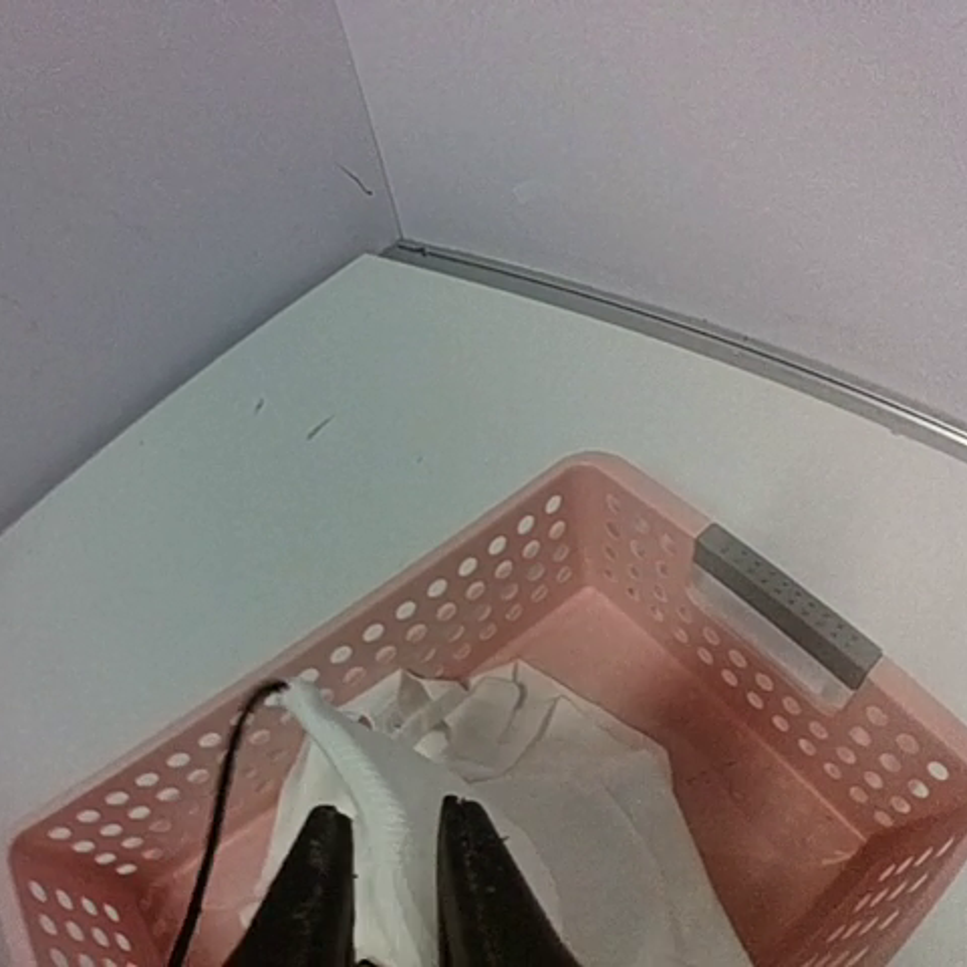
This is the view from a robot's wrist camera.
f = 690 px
Would the pink slotted basket near <835, 816> require a move to the left to line up with the stationary gripper? Reply YES or NO.

YES.

Which side of the jaws is the metal strip near <710, 341> on in the picture, left or right?

right

On screen, must the pink slotted basket near <835, 816> move down or up to reach the metal strip near <710, 341>?

up

